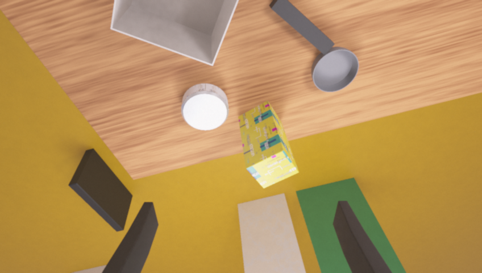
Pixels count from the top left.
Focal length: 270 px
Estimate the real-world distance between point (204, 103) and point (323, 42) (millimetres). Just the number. 222
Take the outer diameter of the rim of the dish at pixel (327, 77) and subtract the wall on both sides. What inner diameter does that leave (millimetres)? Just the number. 78
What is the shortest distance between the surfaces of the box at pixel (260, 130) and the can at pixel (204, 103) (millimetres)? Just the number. 30
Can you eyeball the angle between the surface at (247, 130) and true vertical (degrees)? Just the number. 0
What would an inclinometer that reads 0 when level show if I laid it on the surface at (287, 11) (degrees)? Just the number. 0
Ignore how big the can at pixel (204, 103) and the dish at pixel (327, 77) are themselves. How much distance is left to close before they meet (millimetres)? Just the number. 157
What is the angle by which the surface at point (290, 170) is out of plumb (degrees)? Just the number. 90
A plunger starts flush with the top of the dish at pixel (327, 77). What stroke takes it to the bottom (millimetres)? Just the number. 19
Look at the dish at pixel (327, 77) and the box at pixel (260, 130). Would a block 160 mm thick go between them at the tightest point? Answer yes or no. No
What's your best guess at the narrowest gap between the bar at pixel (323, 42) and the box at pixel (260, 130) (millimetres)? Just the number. 129
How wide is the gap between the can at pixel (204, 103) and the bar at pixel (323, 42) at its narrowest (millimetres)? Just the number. 158
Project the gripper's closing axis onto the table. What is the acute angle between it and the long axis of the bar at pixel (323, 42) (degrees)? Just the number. 39
